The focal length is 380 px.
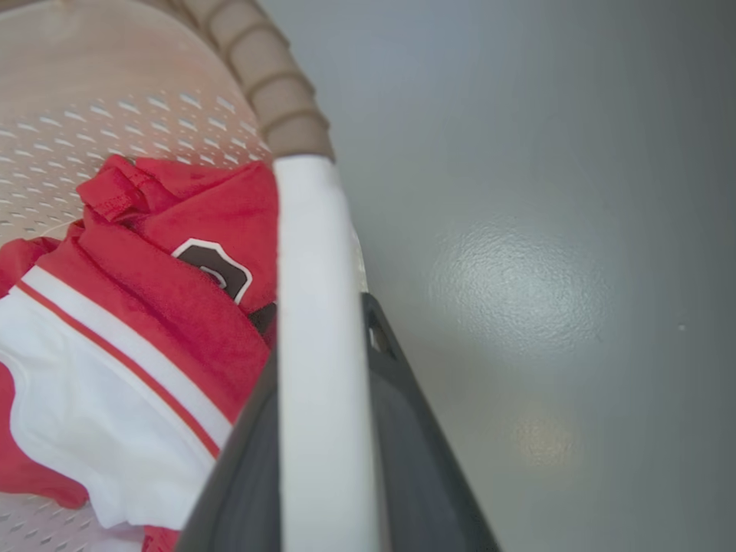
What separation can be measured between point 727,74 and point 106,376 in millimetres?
311

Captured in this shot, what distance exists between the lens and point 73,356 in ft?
0.42

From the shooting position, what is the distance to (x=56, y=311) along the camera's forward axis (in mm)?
128

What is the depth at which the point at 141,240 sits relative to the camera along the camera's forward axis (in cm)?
15.0

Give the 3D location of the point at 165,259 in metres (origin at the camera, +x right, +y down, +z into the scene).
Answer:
(-0.083, -0.007, 0.146)

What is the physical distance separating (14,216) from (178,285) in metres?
0.12

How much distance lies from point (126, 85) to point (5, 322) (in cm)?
10.7

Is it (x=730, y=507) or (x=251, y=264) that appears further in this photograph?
(x=730, y=507)

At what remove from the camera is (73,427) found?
127mm

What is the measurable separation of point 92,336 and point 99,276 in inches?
0.98

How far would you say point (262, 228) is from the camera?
0.513 ft

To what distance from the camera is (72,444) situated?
5.19 inches

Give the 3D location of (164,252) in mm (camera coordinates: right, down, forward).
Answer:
(-86, -10, 150)

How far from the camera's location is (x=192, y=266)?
0.491 ft

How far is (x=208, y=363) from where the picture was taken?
13.4cm

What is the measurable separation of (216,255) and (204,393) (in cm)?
5.8

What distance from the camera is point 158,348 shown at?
12.6cm

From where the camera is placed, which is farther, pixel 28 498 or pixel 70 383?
pixel 28 498

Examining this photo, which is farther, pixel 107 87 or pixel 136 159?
pixel 136 159

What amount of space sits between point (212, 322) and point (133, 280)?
1.50 inches

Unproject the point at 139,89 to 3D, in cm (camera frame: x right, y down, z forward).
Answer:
(-8.6, -7.1, 13.1)
